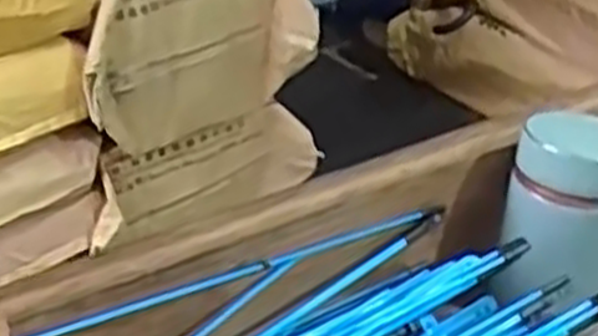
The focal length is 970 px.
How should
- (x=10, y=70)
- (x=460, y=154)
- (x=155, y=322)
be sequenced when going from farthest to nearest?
1. (x=10, y=70)
2. (x=460, y=154)
3. (x=155, y=322)

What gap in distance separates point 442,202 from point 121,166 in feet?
3.62

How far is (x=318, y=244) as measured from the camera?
0.49 m

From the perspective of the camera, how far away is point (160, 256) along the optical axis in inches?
17.08

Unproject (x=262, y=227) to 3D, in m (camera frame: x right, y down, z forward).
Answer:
(-0.018, 0.028, 0.463)

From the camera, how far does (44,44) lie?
4.595 ft

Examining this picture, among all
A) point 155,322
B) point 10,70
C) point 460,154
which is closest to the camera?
point 155,322

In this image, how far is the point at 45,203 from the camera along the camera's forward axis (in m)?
1.49

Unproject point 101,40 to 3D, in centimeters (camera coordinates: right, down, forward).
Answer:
(-29.6, -19.1, 143.3)

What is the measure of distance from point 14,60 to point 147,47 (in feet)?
0.69

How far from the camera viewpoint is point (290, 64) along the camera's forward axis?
162.6 cm

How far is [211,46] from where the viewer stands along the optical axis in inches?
60.05

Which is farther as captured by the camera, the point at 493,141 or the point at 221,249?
the point at 493,141

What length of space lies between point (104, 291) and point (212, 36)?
3.746 feet

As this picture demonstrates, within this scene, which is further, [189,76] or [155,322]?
[189,76]

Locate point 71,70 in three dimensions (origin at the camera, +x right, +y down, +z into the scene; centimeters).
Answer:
(-34.3, -14.8, 144.1)

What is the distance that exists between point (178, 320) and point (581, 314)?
18.2 cm

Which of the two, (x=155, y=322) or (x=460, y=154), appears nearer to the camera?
(x=155, y=322)

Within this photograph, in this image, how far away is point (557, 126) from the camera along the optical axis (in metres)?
0.53

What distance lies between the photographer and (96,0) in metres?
1.40

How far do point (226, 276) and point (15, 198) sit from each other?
3.489 feet

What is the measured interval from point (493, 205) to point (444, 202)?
3.6cm

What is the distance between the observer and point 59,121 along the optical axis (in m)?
1.47
